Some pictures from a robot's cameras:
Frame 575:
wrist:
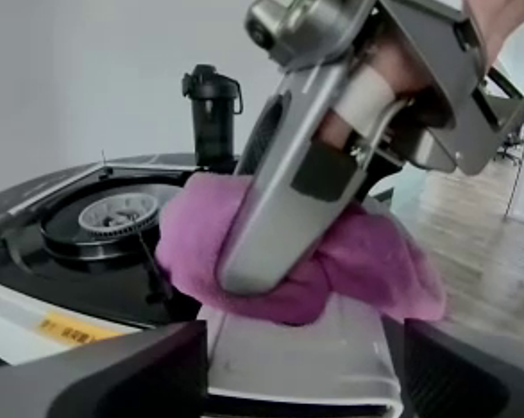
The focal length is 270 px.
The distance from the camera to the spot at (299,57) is 11 cm.
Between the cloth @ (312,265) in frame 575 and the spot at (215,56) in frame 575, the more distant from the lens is the spot at (215,56) in frame 575.
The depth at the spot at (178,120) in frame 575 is 94 cm.
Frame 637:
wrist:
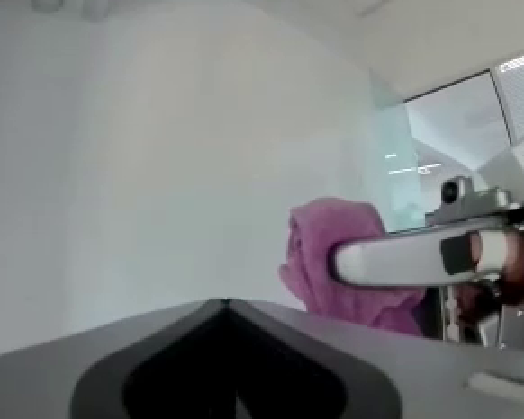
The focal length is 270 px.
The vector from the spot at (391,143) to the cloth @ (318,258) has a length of 255 cm.
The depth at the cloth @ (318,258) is 15 cm.
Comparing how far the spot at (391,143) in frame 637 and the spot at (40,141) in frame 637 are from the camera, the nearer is the spot at (40,141) in frame 637.
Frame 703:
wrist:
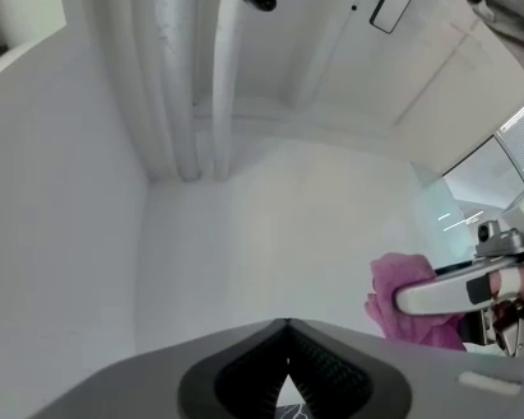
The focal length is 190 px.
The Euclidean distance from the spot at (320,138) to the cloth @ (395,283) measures 211 cm.
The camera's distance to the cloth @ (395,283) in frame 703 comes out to 14 cm.
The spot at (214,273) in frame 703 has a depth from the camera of 103 cm.
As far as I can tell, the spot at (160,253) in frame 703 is 103 cm from the camera.
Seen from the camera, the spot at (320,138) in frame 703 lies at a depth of 199 cm.
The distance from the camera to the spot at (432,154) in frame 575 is 12 cm.
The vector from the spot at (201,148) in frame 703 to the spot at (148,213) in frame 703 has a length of 55 cm.
